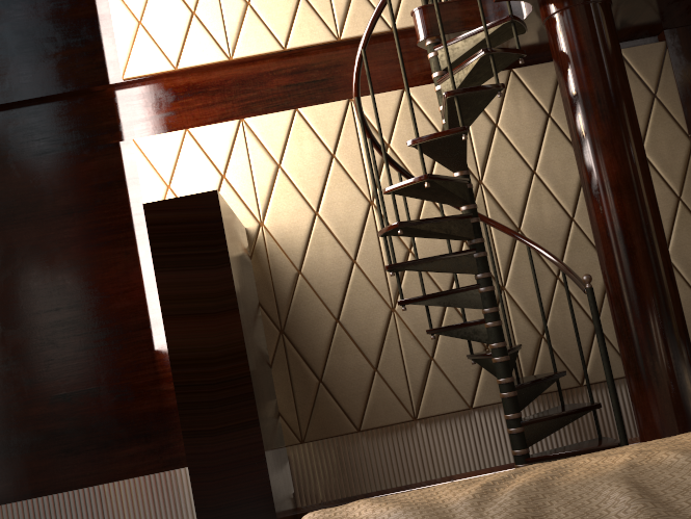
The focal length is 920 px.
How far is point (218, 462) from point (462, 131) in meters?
1.72

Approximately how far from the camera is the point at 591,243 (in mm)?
4979

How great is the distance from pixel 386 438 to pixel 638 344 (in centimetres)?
148

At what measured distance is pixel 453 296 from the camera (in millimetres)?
4431

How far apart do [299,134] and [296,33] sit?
567mm

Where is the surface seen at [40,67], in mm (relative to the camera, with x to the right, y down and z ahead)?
(-1673, -1053, 5044)

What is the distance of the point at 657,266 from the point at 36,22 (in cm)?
351

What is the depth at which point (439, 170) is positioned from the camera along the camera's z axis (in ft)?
16.4

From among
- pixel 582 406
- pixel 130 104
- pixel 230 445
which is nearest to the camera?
pixel 230 445

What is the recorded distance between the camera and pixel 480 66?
4.18 metres

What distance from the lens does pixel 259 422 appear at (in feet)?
12.0

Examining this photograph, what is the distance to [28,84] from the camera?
5.04 metres

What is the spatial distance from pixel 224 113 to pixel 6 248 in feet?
4.50

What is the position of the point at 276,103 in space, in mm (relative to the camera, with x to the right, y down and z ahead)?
(-382, -869, 5116)

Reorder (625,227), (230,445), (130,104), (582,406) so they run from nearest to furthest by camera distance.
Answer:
(230,445)
(625,227)
(582,406)
(130,104)

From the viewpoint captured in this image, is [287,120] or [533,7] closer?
[533,7]

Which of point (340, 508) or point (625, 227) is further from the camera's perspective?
point (625, 227)

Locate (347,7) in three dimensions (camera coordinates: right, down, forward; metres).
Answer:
(0.01, -1.40, 5.08)

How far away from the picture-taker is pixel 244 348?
3.68 metres

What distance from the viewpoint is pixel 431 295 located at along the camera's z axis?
447cm

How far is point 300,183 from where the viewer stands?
4973mm

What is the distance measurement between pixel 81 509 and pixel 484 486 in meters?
2.98
